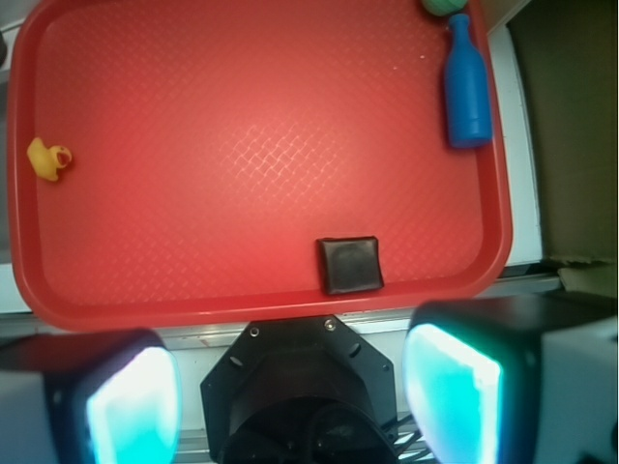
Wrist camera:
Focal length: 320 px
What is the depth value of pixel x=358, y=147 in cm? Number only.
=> 26.8
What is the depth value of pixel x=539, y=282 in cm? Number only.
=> 26.9
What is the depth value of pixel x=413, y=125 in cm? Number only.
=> 26.9
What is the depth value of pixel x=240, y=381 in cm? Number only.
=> 23.8
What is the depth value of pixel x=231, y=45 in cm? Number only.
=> 26.6
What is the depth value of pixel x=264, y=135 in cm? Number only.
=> 26.6
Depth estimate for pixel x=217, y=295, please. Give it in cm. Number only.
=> 26.3
